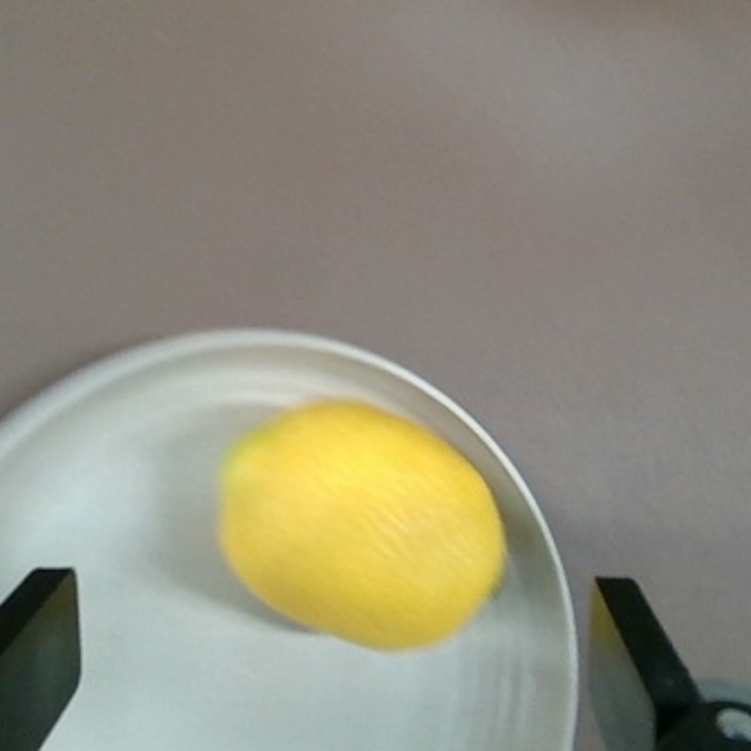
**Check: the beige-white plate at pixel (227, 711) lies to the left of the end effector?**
Yep.

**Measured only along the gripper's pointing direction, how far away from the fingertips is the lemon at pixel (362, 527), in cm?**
4.4 centimeters.

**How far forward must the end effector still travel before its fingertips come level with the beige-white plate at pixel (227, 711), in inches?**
2.9 inches.

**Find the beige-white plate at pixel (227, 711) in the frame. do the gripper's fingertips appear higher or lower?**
Higher.

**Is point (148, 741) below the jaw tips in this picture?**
Yep.

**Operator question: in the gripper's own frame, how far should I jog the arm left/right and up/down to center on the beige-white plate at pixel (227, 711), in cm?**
Left 3.6 centimeters; down 6.3 centimeters.

